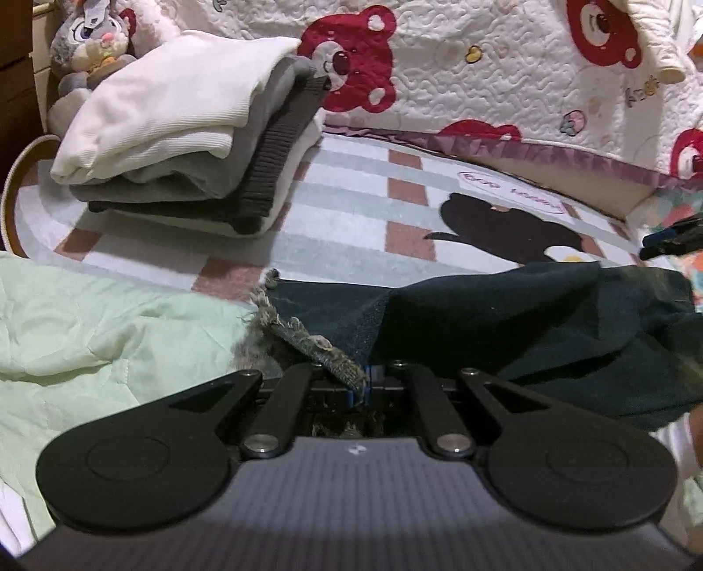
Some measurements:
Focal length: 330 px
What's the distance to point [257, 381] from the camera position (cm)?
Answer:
Approximately 9.1 cm.
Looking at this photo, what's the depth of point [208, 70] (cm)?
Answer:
Approximately 27.0 cm.
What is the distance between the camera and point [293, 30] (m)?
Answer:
Approximately 0.530 m.
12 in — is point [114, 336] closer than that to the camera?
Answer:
Yes.
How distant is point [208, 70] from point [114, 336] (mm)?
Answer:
Approximately 273 mm.
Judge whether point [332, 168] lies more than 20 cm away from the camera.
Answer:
Yes.
